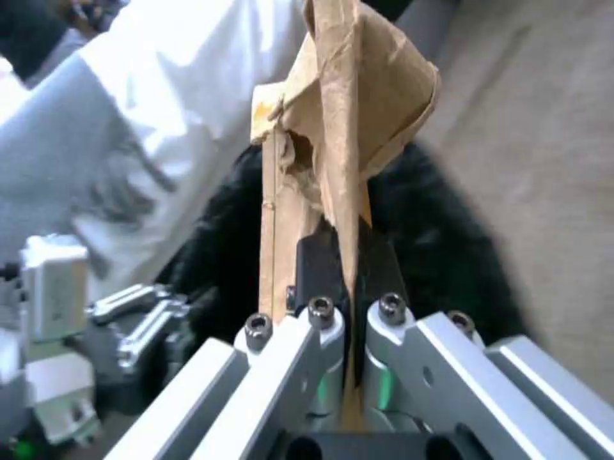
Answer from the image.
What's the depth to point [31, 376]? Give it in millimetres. about 179 mm
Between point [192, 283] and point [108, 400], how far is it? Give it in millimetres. about 81 mm
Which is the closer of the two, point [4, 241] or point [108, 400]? point [108, 400]
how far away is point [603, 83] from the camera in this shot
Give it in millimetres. about 560 mm
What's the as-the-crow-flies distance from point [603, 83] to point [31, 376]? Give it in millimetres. about 836 mm
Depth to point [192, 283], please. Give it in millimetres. about 251 mm
